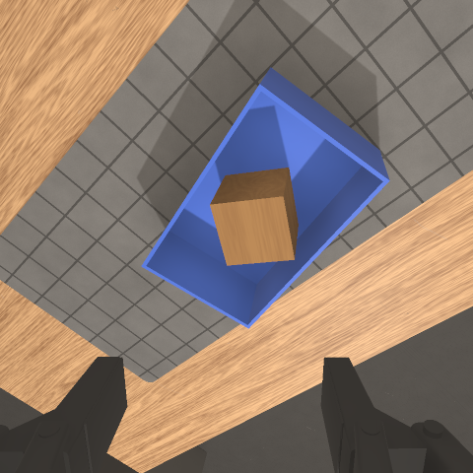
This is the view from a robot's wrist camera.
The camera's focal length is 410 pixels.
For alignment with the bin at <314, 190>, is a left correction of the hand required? nope
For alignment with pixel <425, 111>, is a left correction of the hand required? nope
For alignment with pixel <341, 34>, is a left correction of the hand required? nope
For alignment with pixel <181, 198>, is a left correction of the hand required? yep
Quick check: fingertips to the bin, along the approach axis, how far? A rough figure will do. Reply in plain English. Approximately 9in.
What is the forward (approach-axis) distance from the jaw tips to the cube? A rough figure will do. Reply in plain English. 7in.
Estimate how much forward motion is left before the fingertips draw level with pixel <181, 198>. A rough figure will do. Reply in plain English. 10in from the fingertips.
